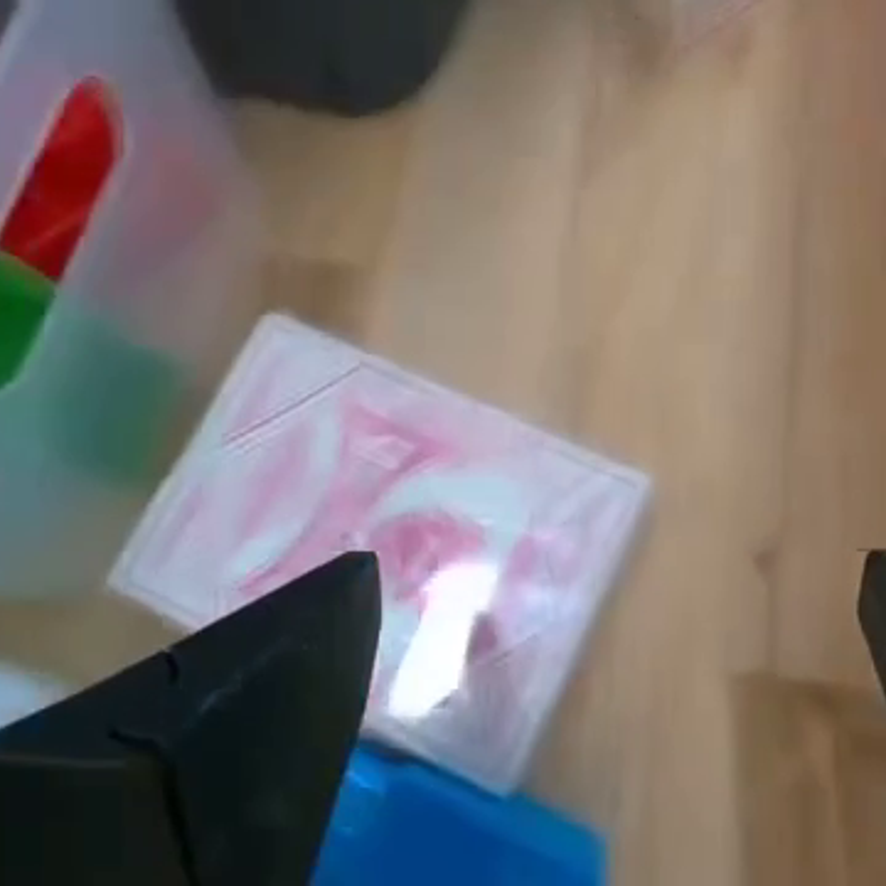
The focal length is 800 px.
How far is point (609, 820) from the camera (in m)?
0.157
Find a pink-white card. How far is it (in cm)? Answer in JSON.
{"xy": [345, 458], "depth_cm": 16.3}
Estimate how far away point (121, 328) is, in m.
0.167
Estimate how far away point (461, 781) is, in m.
0.143
